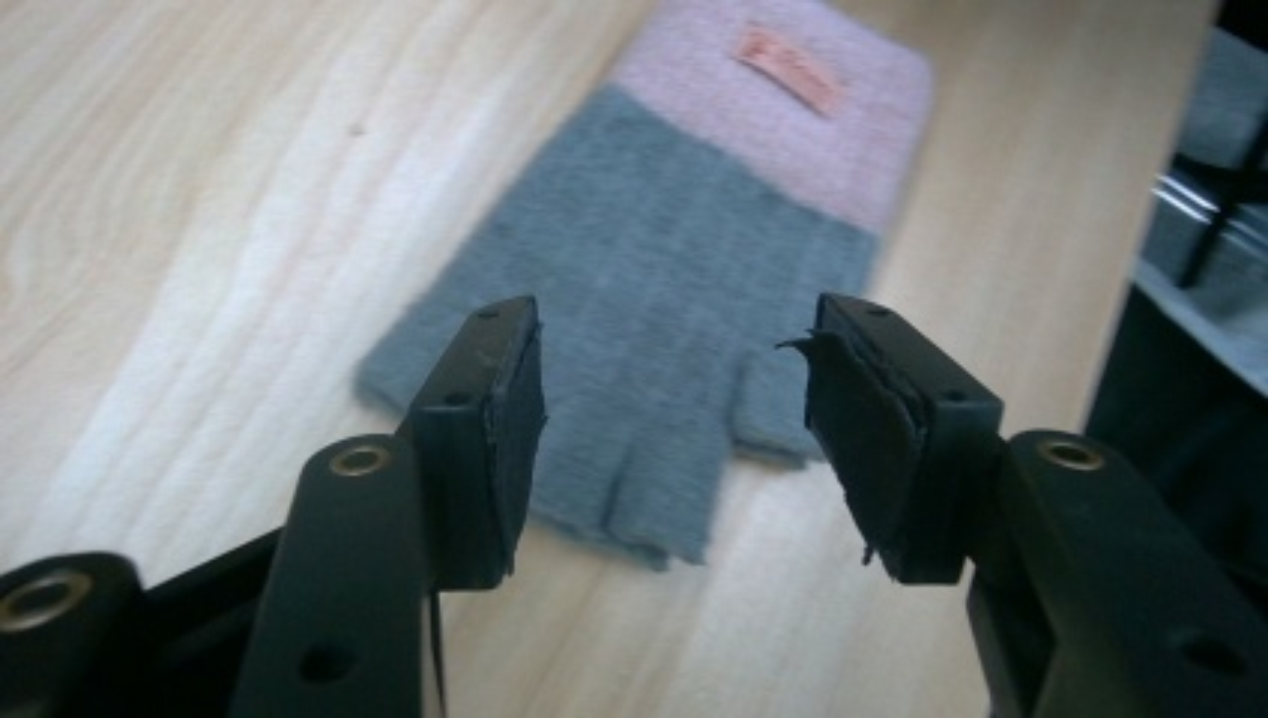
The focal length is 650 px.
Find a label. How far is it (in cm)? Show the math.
Pixel: (767, 52)
Edge pixels: (744, 36), (841, 101)
Size in the image = sqrt((841 - 744)^2 + (101 - 36)^2) = 117 px
Real size: about 3.9 cm
Distance = focal length * real size / size in the image = 650 * 3.9 / 117 = 21.7 cm
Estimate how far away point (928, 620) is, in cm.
17.8
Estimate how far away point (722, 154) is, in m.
0.199
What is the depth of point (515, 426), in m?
0.088
